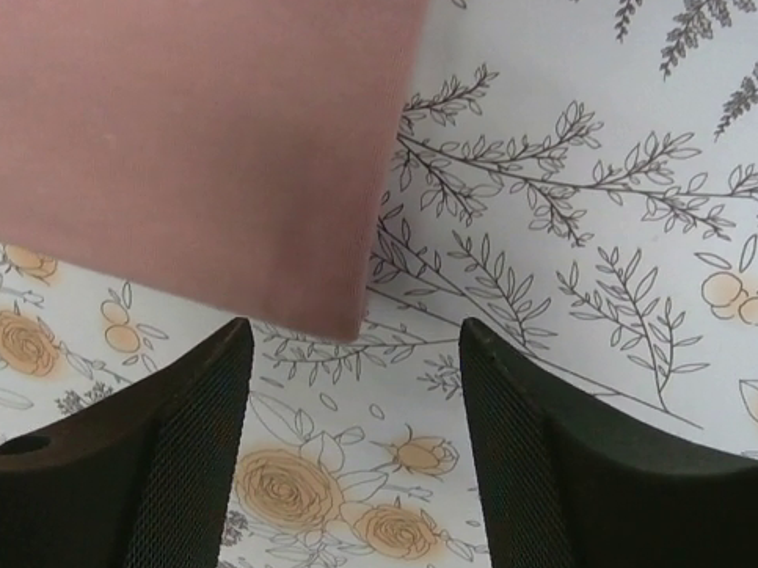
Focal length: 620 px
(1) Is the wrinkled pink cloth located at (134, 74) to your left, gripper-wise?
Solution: Yes
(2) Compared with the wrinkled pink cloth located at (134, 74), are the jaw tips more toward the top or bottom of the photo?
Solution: Bottom
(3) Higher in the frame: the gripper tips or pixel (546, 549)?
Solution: The gripper tips
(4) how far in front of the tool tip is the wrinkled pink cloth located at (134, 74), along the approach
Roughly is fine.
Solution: 5 centimetres
